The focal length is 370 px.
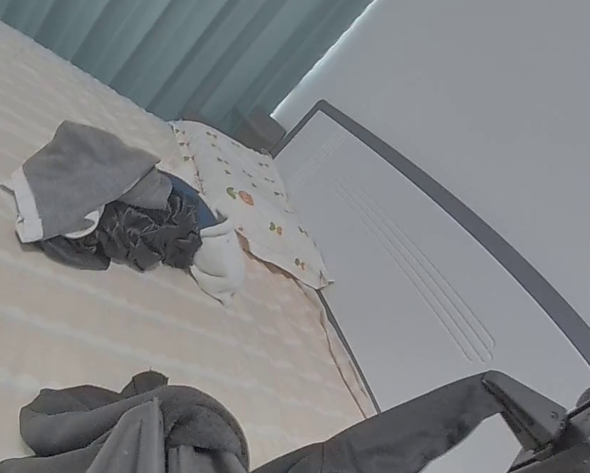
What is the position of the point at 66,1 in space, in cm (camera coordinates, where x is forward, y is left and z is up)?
(113.5, 85.7, 97.8)

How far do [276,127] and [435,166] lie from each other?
82.6 centimetres

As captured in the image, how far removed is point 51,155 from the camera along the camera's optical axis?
17.48 inches

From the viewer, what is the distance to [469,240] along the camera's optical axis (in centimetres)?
86.9

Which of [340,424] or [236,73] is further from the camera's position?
[236,73]

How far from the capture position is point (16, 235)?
1.218ft

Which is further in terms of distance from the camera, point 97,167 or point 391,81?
point 391,81

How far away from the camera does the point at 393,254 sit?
983mm

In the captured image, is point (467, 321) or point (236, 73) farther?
point (236, 73)

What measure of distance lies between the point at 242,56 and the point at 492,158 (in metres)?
1.183

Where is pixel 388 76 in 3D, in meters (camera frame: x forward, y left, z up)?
(1.337, -0.366, 0.569)

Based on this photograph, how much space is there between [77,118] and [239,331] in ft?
2.028

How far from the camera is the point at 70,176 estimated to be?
0.439 metres

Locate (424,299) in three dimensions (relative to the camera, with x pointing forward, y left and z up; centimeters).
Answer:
(87.2, -30.0, -14.2)

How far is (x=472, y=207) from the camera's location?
0.910 metres

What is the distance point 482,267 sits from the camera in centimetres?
81.9

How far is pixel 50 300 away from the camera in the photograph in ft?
1.166

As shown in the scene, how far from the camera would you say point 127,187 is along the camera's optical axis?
46.2 cm

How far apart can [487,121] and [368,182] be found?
376 mm

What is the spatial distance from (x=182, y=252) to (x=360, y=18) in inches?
61.33

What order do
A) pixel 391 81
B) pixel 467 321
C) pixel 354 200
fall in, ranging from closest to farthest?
pixel 467 321 < pixel 354 200 < pixel 391 81

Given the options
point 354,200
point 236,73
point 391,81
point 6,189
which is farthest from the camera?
point 236,73

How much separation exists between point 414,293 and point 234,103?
128.7 cm
